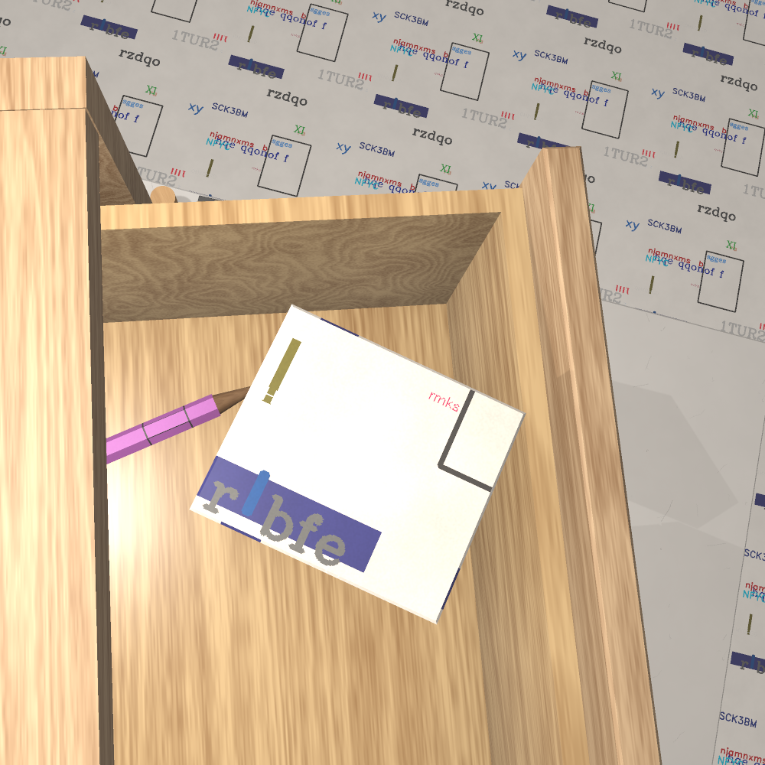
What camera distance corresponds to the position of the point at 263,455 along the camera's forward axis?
9.53 inches

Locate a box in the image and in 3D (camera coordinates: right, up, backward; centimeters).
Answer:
(360, 463), at (-0.6, -2.4, -24.4)

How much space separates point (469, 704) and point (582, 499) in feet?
0.512

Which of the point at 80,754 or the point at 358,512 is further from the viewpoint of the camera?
the point at 358,512

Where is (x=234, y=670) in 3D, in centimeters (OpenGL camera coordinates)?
(-6.1, -11.9, -35.0)

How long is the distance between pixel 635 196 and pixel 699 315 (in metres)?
0.302

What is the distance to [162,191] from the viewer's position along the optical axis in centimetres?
86.8

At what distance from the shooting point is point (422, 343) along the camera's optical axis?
38.3cm

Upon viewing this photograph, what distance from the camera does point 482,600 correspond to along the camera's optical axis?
0.350 metres

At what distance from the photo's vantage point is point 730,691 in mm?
1713

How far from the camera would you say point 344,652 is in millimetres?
356

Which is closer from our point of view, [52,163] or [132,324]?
[52,163]

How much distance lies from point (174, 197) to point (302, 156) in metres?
1.018

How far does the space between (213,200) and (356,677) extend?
0.610 metres

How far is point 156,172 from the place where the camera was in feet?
5.916

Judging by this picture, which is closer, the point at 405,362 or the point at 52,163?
the point at 52,163

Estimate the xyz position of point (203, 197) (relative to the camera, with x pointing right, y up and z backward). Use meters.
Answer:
(-0.180, 0.187, -0.855)

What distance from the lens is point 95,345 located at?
0.723 feet
